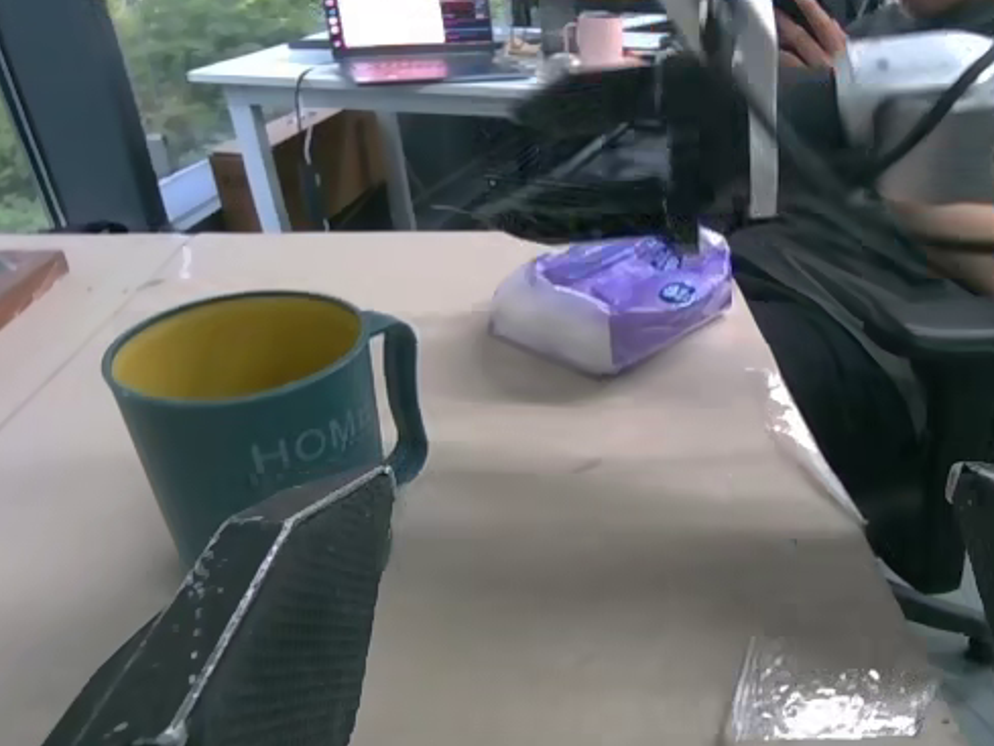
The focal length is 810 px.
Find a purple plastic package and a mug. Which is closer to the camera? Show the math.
Purple plastic package: pixel (594, 307), depth ≈ 41.5 cm
Mug: pixel (238, 421), depth ≈ 24.2 cm
Compare the depths: 24.2 < 41.5
Closer to the camera: mug
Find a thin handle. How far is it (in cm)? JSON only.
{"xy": [409, 452], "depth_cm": 33.8}
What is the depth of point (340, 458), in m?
0.272
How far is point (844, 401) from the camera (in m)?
0.903
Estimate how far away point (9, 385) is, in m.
0.420
